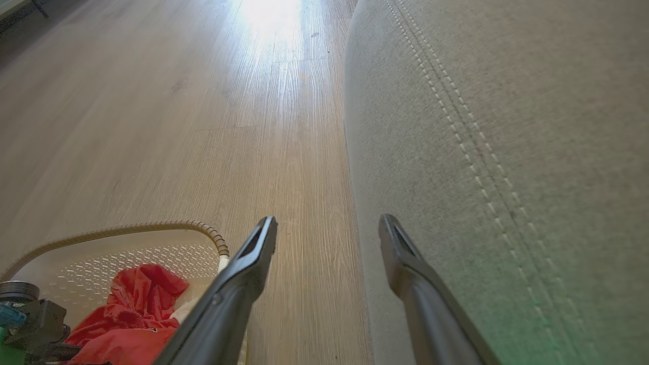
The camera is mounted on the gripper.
> Which one is closer up, the spot at pixel (264, 342) or the spot at pixel (338, 258)?
Between the spot at pixel (264, 342) and the spot at pixel (338, 258), the one closer to the camera is the spot at pixel (264, 342).
> If I drew a straight line from the spot at pixel (338, 258) to the spot at pixel (212, 105), how long would it be?
The distance of the spot at pixel (338, 258) from the spot at pixel (212, 105) is about 54.2 cm.
> How far is the spot at pixel (569, 347) located from the spot at pixel (485, 210)?
The spot at pixel (485, 210) lies at a distance from the spot at pixel (569, 347) of about 5.2 cm.
